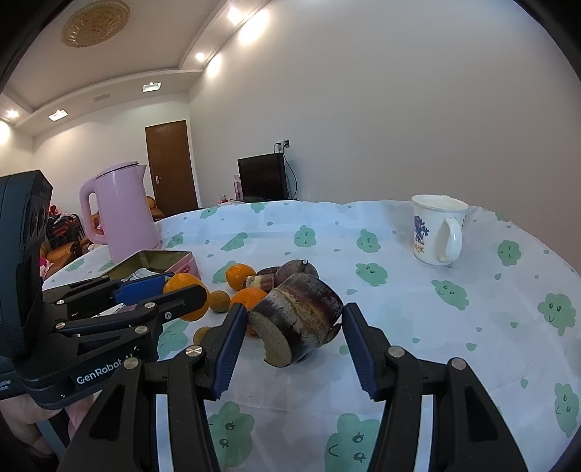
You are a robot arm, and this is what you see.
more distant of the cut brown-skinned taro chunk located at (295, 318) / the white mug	The white mug.
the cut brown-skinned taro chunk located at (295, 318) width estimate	4.5 centimetres.
